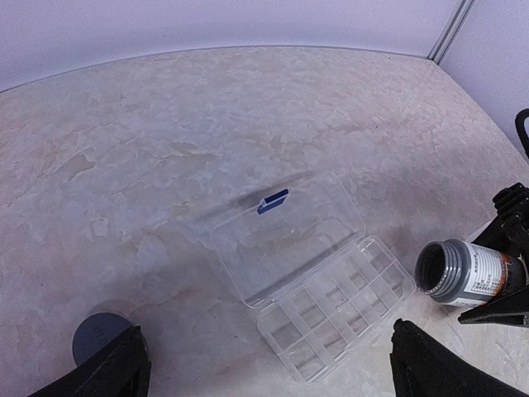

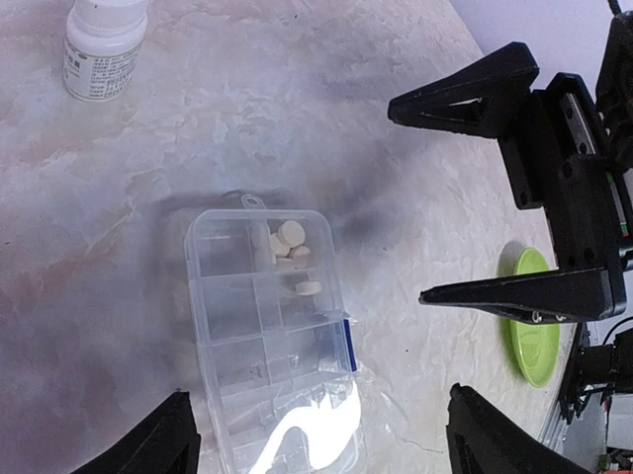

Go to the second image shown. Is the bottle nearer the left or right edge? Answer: Left
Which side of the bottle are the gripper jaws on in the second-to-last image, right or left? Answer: Left
